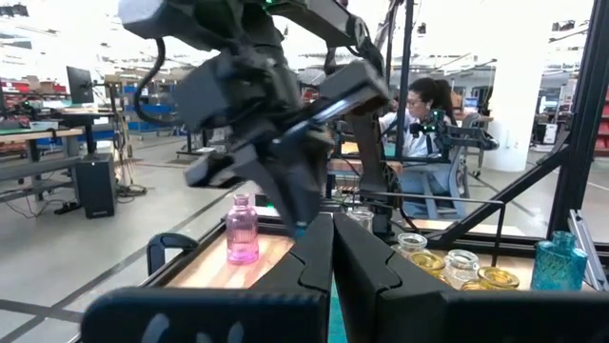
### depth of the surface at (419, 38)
Estimated at 4970 mm.

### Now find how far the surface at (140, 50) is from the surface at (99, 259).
Roughly 4189 mm.

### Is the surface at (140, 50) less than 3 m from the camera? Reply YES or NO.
NO

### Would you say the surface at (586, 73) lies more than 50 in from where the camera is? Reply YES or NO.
NO

